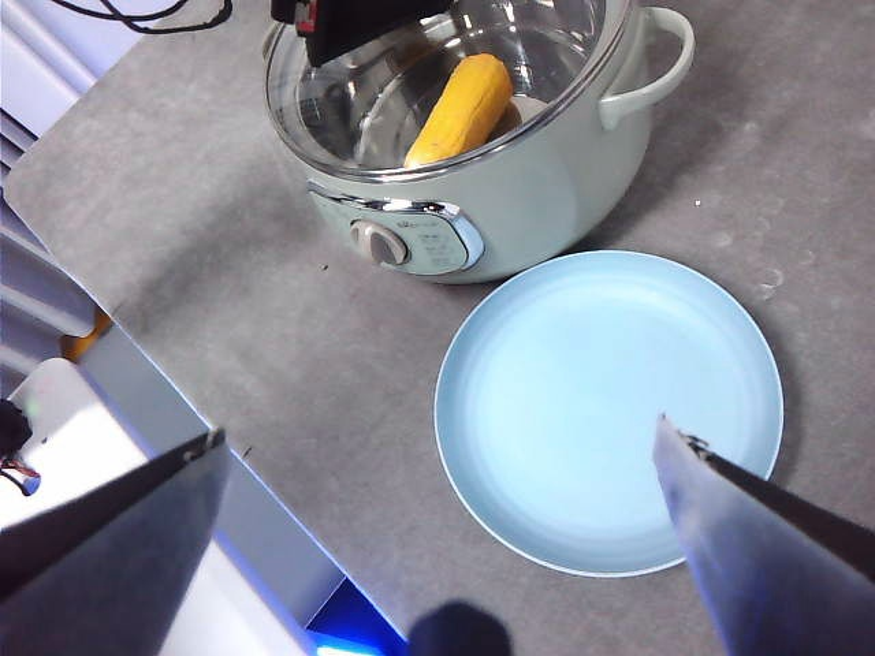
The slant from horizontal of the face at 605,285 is 30°.
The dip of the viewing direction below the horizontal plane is 57°.
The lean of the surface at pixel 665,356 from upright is 89°.
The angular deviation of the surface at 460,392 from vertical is 53°.
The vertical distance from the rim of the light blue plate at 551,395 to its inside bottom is 17 mm.
